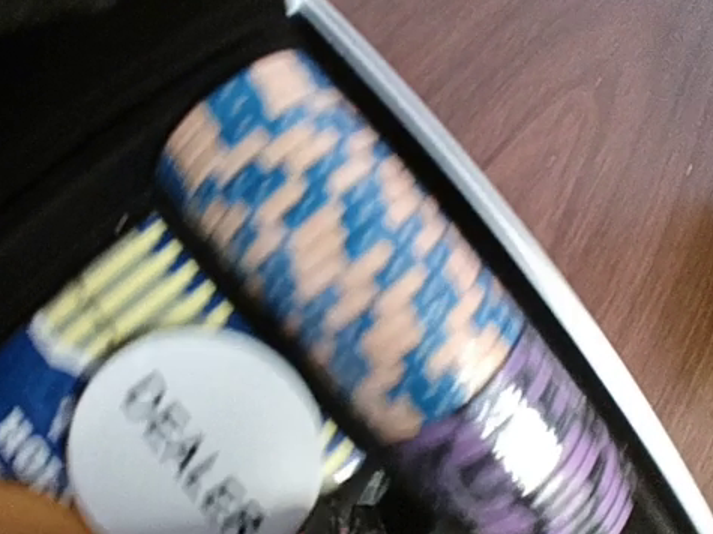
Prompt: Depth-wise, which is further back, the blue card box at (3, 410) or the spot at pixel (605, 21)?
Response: the spot at pixel (605, 21)

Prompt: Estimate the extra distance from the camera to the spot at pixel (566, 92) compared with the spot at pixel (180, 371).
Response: 0.076 meters

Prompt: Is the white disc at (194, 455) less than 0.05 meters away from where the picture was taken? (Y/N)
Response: N

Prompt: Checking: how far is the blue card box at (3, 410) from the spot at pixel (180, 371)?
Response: 0.037 meters

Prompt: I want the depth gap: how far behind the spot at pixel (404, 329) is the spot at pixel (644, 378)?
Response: 0.068 meters

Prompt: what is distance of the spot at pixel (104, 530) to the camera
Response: 0.075 meters

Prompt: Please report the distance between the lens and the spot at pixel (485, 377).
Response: 0.085 meters

